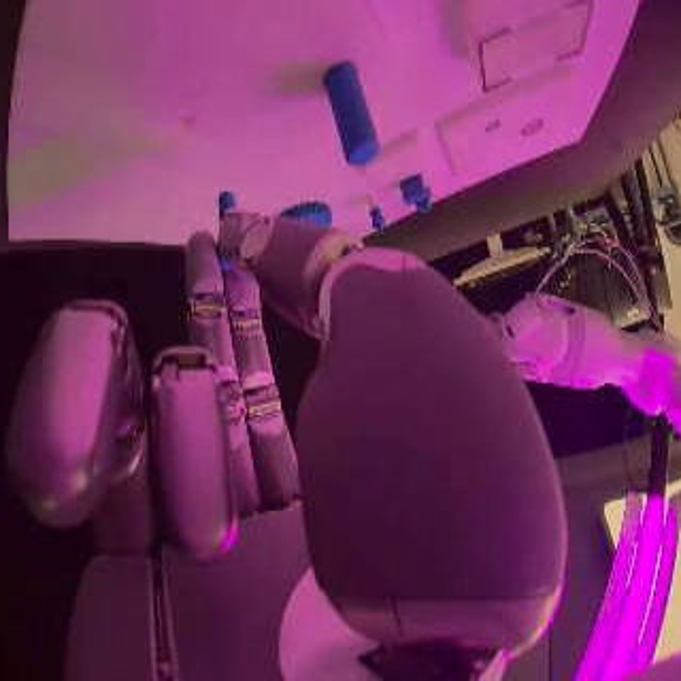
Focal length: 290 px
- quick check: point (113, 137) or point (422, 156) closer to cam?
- point (113, 137)
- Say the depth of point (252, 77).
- approximately 11.0 centimeters
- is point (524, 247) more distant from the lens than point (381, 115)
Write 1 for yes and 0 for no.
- 1
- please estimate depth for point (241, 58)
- approximately 9.8 centimeters
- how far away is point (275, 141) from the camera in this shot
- approximately 16.2 centimeters
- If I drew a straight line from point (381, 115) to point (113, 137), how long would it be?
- approximately 16.0 centimeters
